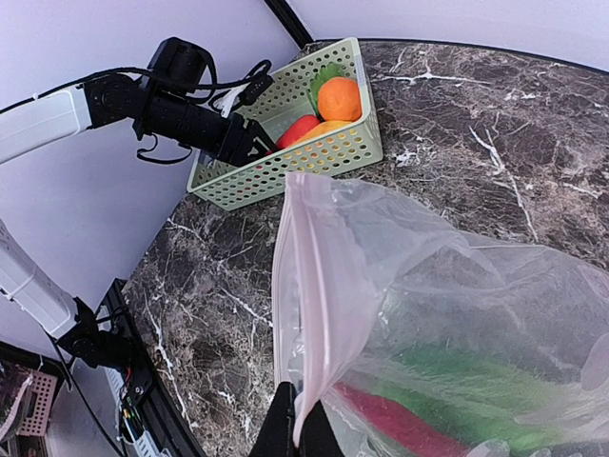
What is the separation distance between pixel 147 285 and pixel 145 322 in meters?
0.076

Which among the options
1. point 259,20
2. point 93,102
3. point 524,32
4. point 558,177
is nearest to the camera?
point 558,177

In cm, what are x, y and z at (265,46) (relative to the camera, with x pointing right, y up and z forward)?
(-6.9, 42.7, 67.8)

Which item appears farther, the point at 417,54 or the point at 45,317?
the point at 417,54

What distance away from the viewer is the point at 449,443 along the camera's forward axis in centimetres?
18.8

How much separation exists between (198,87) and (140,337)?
1.406ft

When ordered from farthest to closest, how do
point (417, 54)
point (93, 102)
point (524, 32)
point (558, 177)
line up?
1. point (417, 54)
2. point (524, 32)
3. point (93, 102)
4. point (558, 177)

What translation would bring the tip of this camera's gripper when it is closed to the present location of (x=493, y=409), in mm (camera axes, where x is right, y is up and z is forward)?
(147, -83, 93)

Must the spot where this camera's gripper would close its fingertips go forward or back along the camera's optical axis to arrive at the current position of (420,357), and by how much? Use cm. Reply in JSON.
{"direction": "forward", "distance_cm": 13.1}

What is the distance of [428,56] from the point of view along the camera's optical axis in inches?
17.69

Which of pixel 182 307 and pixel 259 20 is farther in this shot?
pixel 259 20

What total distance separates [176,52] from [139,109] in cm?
8.5

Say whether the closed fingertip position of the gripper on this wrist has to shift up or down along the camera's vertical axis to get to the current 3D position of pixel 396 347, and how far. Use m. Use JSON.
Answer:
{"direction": "down", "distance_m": 0.039}

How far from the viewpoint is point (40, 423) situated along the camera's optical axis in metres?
0.558

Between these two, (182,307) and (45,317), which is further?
(182,307)

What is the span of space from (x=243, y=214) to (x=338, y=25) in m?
0.460

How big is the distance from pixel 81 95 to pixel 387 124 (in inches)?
15.62

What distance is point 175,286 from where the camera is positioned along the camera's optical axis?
52.1 centimetres

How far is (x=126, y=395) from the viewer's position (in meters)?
0.464

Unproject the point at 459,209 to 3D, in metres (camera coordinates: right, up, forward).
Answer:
(0.175, 0.021, 0.320)

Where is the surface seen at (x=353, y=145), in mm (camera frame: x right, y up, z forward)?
(69, 100, 377)

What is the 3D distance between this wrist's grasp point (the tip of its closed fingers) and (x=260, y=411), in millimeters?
291

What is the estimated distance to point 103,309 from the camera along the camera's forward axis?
0.631 metres

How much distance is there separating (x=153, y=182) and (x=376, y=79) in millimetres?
482

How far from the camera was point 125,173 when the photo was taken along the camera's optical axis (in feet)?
1.948

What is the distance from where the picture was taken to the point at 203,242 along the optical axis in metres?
0.533

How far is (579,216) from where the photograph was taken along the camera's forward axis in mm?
239
